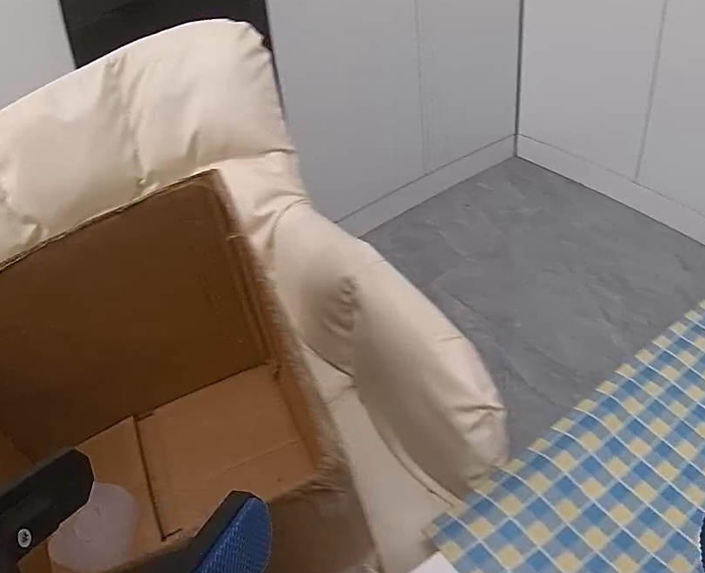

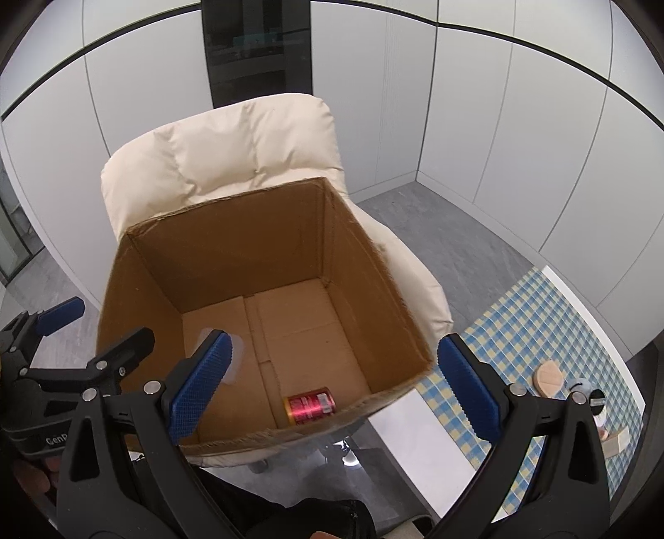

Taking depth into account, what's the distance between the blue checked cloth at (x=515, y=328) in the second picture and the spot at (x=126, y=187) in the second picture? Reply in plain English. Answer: I'd say 0.757 m.
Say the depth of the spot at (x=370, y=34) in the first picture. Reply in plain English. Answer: Maybe 1.107 m.
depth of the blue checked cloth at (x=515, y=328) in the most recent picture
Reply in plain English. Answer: 0.359 m from the camera.
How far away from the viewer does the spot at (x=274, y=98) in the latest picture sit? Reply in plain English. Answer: About 0.444 m.
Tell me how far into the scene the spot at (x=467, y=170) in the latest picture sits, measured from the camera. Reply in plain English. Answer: Maybe 1.192 m.
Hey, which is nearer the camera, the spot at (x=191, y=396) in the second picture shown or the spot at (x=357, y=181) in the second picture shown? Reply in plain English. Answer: That's the spot at (x=191, y=396) in the second picture shown.
